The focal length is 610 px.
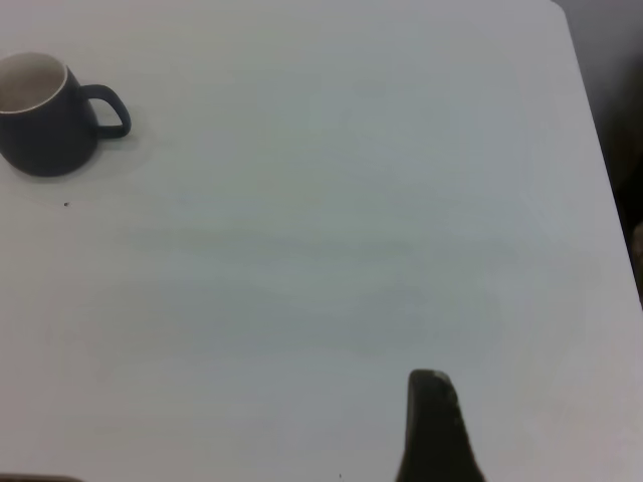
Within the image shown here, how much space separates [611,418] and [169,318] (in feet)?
1.17

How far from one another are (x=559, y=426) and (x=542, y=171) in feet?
0.82

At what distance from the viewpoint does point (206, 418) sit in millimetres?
470

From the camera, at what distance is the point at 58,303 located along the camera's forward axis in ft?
1.71

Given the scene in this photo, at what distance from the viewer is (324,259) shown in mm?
544

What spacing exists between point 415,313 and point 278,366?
0.403ft

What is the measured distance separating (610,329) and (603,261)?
0.216 feet

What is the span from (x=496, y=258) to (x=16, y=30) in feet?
1.93

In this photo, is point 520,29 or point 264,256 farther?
point 520,29

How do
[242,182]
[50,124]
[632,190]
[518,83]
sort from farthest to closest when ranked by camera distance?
[632,190], [518,83], [242,182], [50,124]

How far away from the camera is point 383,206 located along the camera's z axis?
57.5cm

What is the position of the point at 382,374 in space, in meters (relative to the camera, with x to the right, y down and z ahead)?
(0.053, 0.102, 0.488)

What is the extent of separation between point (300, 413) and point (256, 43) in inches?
16.75

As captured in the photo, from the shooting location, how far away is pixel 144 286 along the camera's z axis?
530mm

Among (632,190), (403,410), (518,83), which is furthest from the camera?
(632,190)

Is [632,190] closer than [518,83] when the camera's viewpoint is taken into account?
No

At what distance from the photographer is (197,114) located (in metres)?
0.64

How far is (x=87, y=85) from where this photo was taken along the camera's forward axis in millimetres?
562

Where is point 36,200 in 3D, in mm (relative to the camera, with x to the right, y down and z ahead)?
(-262, -43, 579)

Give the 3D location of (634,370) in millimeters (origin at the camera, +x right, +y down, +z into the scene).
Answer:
(253, 99, 490)

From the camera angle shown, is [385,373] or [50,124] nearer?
[385,373]

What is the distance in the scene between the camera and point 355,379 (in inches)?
19.12

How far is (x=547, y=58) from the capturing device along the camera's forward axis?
2.232ft
